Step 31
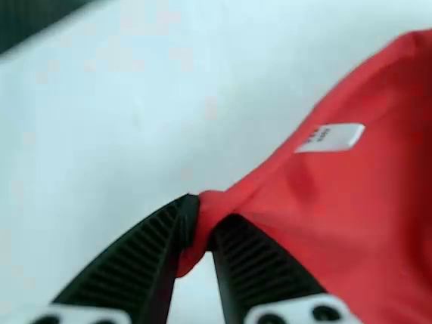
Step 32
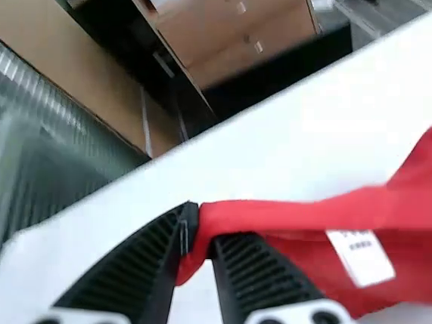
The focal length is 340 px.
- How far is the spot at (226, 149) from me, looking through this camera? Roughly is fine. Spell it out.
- Forty-six centimetres
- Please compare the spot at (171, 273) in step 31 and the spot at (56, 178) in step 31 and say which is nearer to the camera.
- The spot at (171, 273) in step 31
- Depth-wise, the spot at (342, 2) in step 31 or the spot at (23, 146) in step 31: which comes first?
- The spot at (342, 2) in step 31
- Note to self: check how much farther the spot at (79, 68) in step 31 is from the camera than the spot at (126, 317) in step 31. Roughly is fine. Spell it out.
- Thirty-one centimetres
